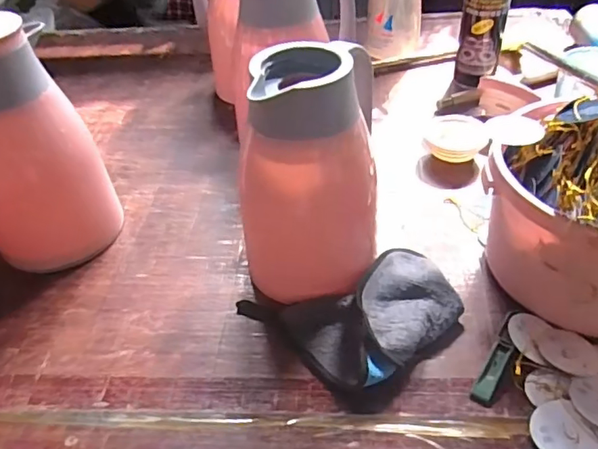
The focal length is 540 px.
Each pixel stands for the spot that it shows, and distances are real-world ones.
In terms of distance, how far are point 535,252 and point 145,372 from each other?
14.31 inches

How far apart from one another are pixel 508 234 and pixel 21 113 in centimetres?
47.8

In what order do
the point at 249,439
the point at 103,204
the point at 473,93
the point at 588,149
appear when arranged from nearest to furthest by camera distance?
the point at 249,439, the point at 588,149, the point at 103,204, the point at 473,93

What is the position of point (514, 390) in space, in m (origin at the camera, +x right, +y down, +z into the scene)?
(0.182, 0.140, 0.455)

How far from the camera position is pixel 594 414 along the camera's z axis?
0.42 m

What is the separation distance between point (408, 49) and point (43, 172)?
63.3cm

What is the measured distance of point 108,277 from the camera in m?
0.59

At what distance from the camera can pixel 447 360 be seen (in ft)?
1.59

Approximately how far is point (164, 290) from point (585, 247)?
0.40 m

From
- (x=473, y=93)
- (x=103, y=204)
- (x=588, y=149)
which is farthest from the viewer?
(x=473, y=93)

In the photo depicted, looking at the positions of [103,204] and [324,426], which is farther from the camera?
[103,204]

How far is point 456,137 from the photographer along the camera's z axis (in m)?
0.72

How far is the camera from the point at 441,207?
2.107 ft

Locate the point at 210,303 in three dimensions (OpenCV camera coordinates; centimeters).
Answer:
(-9.1, 8.1, 54.9)

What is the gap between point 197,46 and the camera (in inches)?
40.95

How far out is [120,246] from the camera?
0.62 meters

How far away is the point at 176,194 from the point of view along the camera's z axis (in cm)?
69.6

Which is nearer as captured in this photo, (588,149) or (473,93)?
(588,149)

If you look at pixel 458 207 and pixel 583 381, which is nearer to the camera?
pixel 583 381

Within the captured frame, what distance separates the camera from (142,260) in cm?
60.5

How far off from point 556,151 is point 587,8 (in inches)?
22.81

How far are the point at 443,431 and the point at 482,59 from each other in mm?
594

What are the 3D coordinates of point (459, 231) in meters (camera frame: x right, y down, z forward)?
(0.180, 0.008, 0.606)
